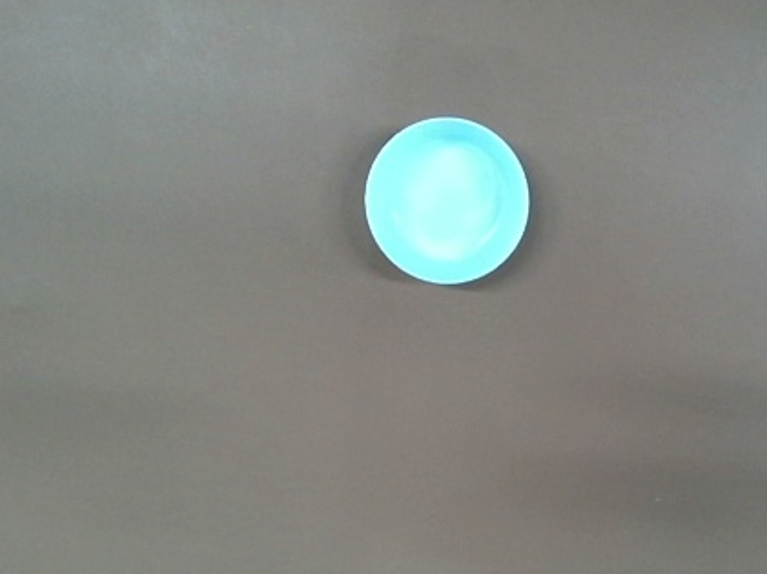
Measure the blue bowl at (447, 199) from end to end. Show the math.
Real size: about 12.1 cm
Endpoints: (369, 175), (525, 227)
Apparent size = sqrt((525 - 369)^2 + (227 - 175)^2) = 164 px
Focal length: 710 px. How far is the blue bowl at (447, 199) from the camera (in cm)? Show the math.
Depth = focal length * real size / apparent size = 710 * 12.1 / 164 = 52.4 cm
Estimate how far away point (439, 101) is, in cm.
54.0
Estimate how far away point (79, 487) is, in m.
0.598
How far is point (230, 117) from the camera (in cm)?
53.5
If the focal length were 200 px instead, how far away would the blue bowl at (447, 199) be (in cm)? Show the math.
Depth = focal length * real size / apparent size = 200 * 12.1 / 164 = 14.8 cm
